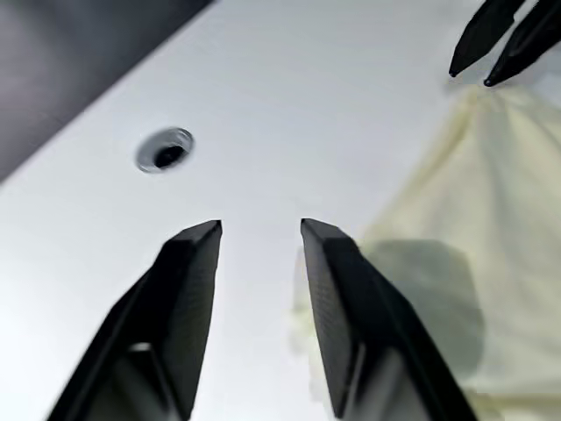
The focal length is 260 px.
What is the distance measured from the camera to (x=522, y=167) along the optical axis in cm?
17.5

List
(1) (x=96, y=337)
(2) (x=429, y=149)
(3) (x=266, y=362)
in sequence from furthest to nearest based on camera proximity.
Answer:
(2) (x=429, y=149)
(3) (x=266, y=362)
(1) (x=96, y=337)

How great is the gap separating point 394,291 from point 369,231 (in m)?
0.12

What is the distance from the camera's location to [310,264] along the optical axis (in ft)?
0.30

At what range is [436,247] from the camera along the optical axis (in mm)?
157

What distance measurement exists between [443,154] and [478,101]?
0.07 m

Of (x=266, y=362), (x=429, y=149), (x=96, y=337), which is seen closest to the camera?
(x=96, y=337)

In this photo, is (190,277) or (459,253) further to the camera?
(459,253)

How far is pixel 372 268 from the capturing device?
0.07 metres

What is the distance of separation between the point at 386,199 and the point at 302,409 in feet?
0.45

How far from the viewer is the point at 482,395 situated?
120mm

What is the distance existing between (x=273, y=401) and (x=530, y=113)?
10.47 inches

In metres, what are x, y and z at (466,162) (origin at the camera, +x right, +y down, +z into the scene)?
(0.130, -0.042, 0.185)

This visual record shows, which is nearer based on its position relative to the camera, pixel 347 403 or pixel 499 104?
pixel 347 403

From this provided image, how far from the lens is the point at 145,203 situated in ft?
0.76

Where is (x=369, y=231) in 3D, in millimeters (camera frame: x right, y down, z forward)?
(59, 6, 175)

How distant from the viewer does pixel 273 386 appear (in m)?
0.14

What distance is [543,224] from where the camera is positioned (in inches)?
6.04

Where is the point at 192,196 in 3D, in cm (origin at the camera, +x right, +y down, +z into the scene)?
(-7.4, -2.2, 22.5)

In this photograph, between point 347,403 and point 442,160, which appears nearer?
point 347,403

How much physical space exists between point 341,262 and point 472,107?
224 mm

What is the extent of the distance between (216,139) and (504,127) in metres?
0.24

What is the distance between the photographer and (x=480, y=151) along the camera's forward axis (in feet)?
0.62
